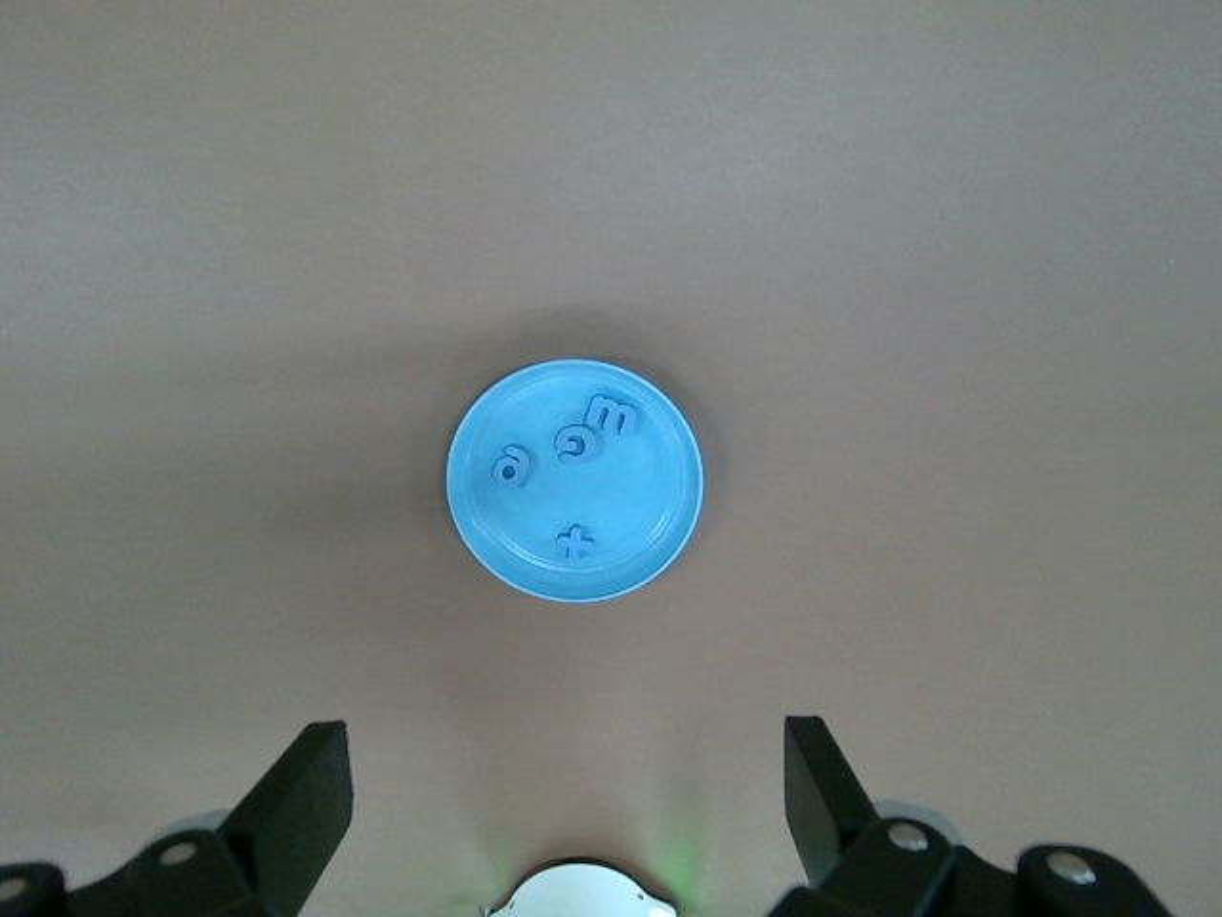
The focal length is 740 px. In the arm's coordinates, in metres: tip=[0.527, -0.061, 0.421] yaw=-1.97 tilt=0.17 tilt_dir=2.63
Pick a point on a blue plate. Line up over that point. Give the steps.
Blue plate: pixel (575, 472)
Where the gripper would land: (605, 386)
Offset right in the picture: about -0.025 m
Offset up in the picture: about -0.070 m
Picture right, in the arm's axes = (cos(yaw), sin(yaw)) = (cos(-1.97), sin(-1.97)) = (-0.389, -0.921)
Picture up, in the arm's axes = (-sin(yaw), cos(yaw)) = (0.921, -0.389)
Move = offset right * picture right + offset up * picture up = -0.025 * (-0.389, -0.921) + (-0.070) * (0.921, -0.389) = (-0.055, 0.050) m
Goal = tip + move = (0.527, -0.061) + (-0.055, 0.050) = (0.472, -0.011) m
Distance to move = sqrt((-0.055)^2 + 0.050^2) = 0.074 m
Lined up before moving (within 0.02 m)? 0.074 >= 0.02, so no
